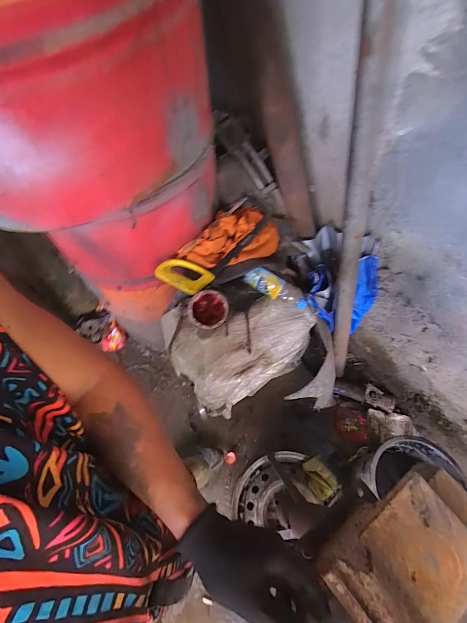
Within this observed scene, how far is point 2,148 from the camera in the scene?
0.43 meters

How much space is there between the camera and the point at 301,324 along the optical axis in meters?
0.90

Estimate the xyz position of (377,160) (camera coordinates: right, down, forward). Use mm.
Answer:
(379, -398, 771)

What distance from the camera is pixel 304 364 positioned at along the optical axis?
1.31m

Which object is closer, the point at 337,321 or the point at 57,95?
the point at 57,95

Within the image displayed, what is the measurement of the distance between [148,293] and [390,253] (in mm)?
783

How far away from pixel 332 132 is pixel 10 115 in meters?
0.75

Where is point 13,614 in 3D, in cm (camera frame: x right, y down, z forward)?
(-14.2, 19.5, 18.9)

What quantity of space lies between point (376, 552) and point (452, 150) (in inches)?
29.31

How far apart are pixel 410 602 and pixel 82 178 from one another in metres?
0.73

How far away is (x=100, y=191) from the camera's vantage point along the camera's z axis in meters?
0.52

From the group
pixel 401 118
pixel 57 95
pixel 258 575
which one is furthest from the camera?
pixel 401 118

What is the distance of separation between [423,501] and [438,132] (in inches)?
27.62

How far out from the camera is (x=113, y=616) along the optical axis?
0.26m

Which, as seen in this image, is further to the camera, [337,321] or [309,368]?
[309,368]

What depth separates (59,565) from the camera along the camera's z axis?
0.709 feet

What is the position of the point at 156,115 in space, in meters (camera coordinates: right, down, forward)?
(-0.134, -0.341, 0.508)

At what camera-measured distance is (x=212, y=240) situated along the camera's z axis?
84.8 cm

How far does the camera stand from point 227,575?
0.896 feet

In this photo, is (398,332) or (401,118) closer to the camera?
(401,118)

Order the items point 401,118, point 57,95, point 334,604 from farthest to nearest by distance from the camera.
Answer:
point 401,118 → point 57,95 → point 334,604

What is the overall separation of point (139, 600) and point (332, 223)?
1.04 metres

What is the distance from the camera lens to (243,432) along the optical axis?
47.51 inches
